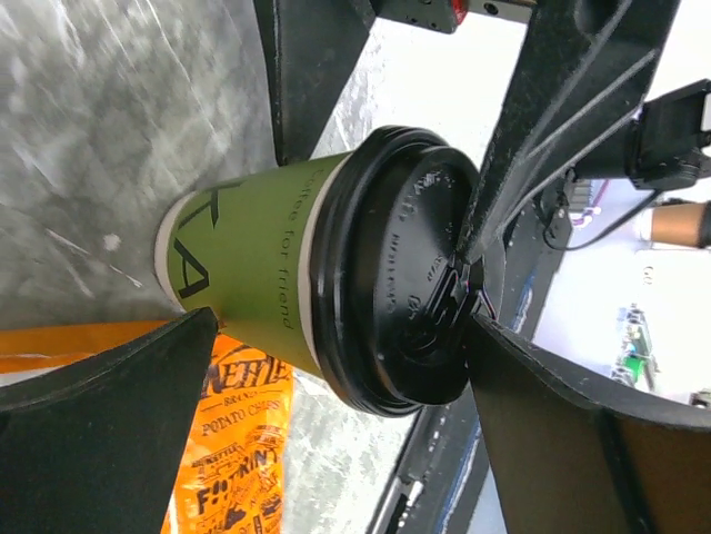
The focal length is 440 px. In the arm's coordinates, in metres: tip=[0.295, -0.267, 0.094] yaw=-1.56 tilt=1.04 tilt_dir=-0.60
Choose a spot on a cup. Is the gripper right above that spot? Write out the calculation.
Cup: at (319, 260)
Spot straight below the gripper: (336, 321)
Offset right in the image ~ -0.024 m
Offset up in the image ~ 0.023 m
Image right, in the arm's axes = (cos(yaw), sin(yaw)) = (cos(-1.56), sin(-1.56)) = (0.011, -1.000)
Image up, in the arm's axes = (-sin(yaw), cos(yaw)) = (1.000, 0.011)
Move = offset right * image right + offset up * image up = -0.024 * (0.011, -1.000) + 0.023 * (1.000, 0.011) = (0.023, 0.024) m
Target = tip + move = (0.295, -0.267) + (0.023, 0.024) = (0.318, -0.243) m
Distance to move = sqrt(0.023**2 + 0.024**2) = 0.033 m
Lined up (within 0.02 m)? 0.033 >= 0.02, so no
